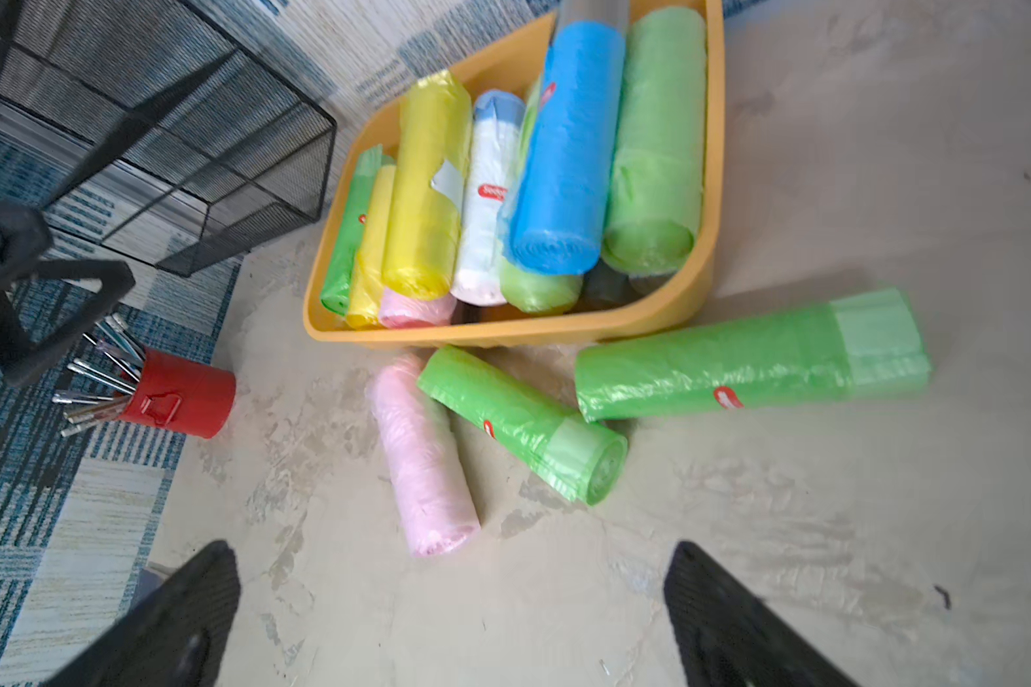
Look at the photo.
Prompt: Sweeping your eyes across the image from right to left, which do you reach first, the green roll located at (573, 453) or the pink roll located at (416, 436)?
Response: the green roll

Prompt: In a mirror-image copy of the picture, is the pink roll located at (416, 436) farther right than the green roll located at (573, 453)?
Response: yes

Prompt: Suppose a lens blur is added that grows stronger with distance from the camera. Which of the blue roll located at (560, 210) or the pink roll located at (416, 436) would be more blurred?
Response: the pink roll

